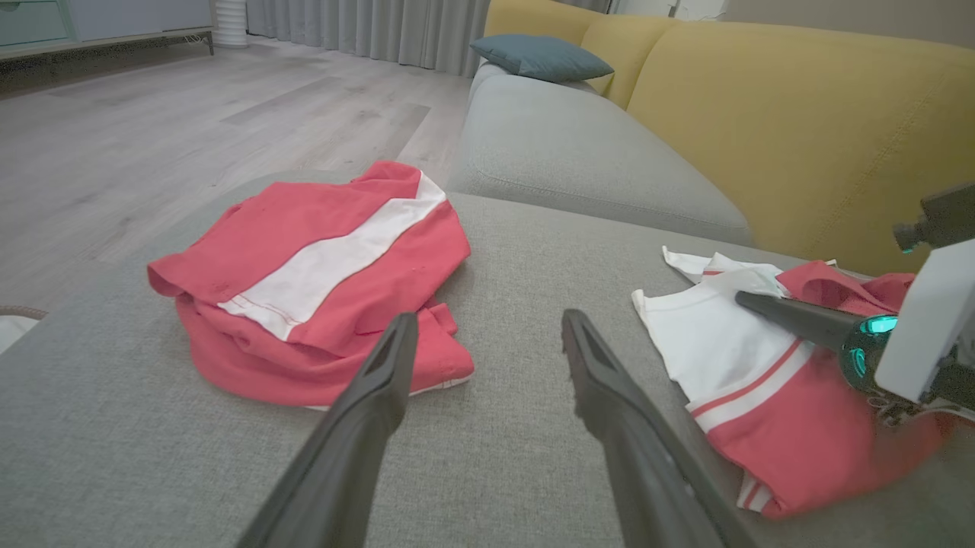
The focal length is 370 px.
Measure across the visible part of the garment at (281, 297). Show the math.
Real span ≈ 16.0 cm
Endpoints: (180, 316), (456, 266)
Span in the image = √((456 − 180)² + (316 − 266)²) = 280 px
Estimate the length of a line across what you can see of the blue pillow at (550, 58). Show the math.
Real span ≈ 63.9 cm
Endpoints: (472, 43), (612, 71)
Span in the image = √((612 − 472)² + (71 − 43)²) = 143 px
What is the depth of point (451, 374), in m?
0.20
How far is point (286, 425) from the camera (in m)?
0.18
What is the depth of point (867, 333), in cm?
19.0
